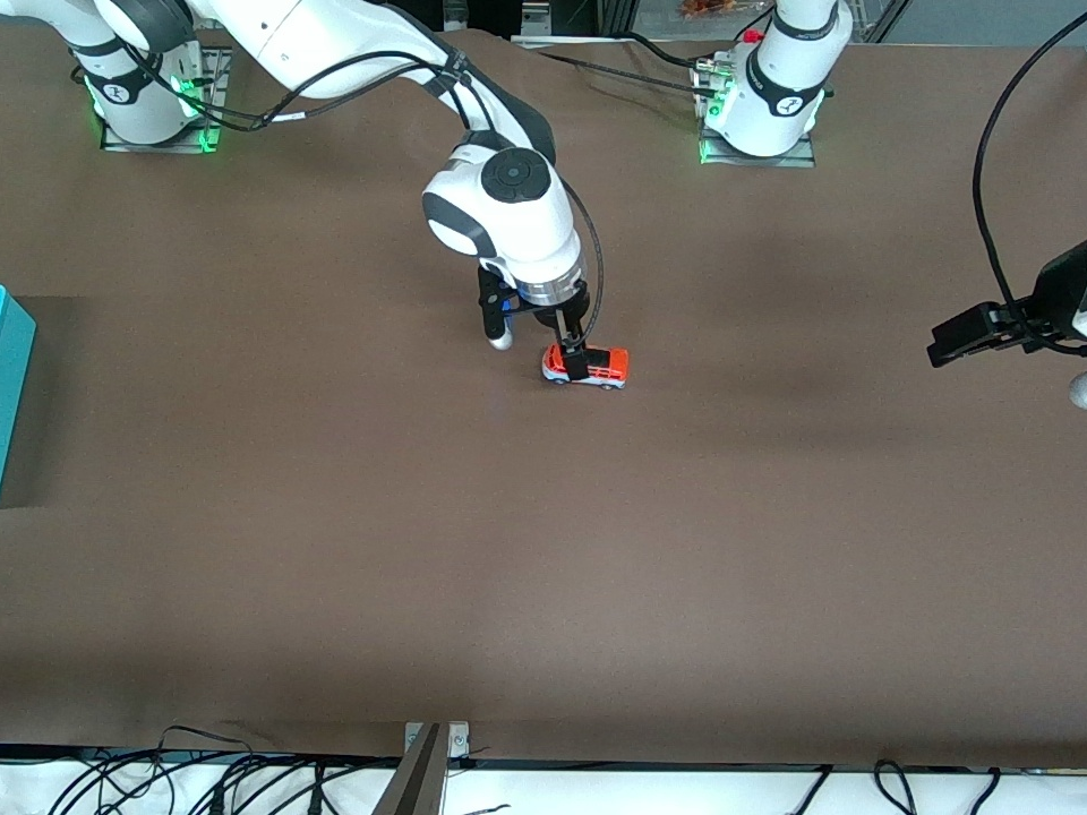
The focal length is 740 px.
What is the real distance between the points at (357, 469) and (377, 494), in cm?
4.7
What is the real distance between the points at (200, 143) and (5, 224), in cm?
34.4
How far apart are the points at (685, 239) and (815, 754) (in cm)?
76.4
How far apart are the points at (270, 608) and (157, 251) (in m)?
0.600
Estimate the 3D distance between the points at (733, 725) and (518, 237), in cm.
69.4
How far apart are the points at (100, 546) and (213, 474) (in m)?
0.181
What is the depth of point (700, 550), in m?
1.036
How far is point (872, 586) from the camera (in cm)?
102.4
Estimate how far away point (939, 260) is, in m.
1.187
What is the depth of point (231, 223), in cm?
120.7
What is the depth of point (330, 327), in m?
1.149
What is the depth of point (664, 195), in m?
1.222
